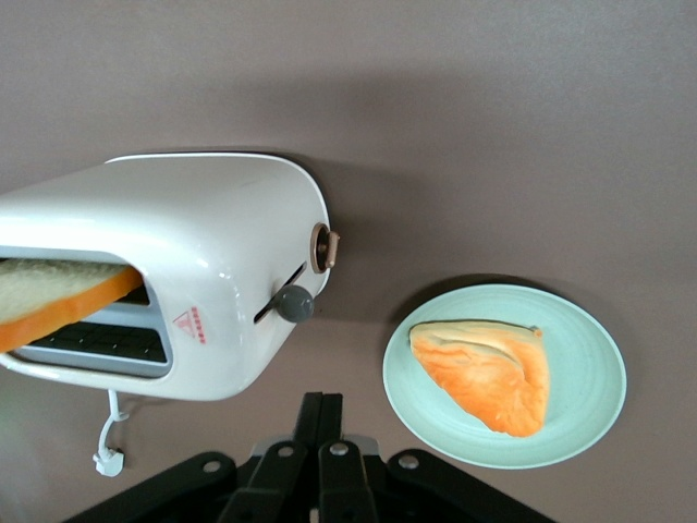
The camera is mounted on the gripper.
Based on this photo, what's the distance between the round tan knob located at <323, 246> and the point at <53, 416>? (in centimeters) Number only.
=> 53.6
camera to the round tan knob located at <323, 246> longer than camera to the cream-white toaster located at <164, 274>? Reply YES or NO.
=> YES
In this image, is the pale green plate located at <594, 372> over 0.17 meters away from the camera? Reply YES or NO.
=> YES
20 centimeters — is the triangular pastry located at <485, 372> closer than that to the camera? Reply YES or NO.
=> NO
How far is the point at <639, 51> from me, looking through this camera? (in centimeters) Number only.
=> 26.2
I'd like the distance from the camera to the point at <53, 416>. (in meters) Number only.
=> 0.591
